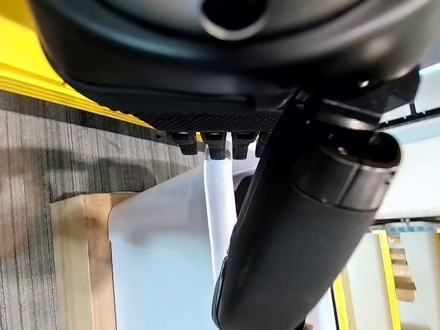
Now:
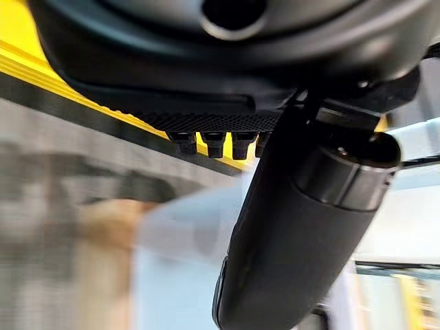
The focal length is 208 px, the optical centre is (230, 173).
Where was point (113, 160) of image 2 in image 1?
[83, 151]
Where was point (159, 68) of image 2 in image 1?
on the gripper
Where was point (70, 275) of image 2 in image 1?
[50, 269]
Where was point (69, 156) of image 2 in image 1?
[34, 150]
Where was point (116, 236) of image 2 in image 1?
[90, 230]
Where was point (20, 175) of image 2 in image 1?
out of view
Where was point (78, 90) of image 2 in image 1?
on the gripper
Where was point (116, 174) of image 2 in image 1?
[88, 165]
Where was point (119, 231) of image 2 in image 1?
[93, 224]
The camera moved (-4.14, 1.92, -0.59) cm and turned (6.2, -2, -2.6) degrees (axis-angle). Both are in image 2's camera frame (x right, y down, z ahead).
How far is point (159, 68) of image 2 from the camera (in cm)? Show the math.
In image 1: it moves with the camera, so can't triangulate
Depth by eye: about 5.3 cm
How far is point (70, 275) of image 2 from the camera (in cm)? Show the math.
In image 1: (50, 269)
Lens distortion: small
Without the rotation = (50, 269) rotated by (-6.2, 2, 2.6) degrees = (48, 286)
Shift in x = 48 - 70 = -22 px
Pixels from centre = 48 - 230 = -182 px
Depth = (focal length * move right - pixels from centre * move ahead) / shift = (208 * (-4.14) - (-182) * (-0.59)) / (-22) = (-861.12 - 107.38) / (-22) = -968.5 / (-22) = 44.0 cm
